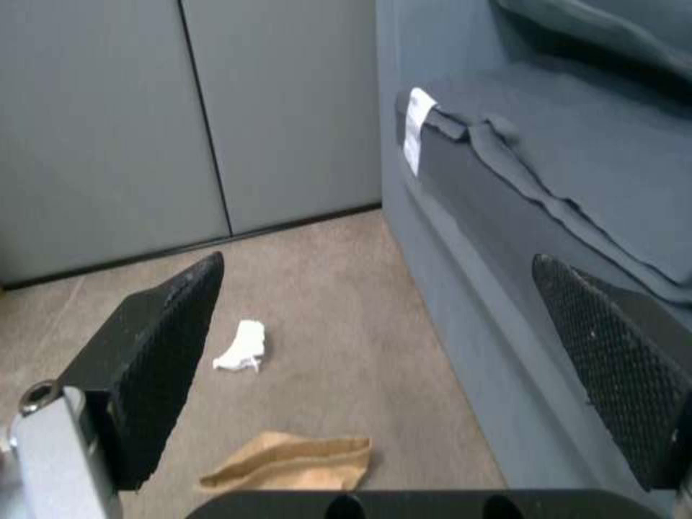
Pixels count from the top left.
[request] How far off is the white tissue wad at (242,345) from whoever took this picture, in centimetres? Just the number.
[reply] 65.1
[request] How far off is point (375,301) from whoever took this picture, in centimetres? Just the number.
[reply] 72.7
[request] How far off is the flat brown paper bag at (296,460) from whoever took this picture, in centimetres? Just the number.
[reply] 46.1
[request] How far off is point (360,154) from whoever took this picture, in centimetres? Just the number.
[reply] 95.3
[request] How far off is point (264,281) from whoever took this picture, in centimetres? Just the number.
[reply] 81.3
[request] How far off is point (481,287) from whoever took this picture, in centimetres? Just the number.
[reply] 39.9
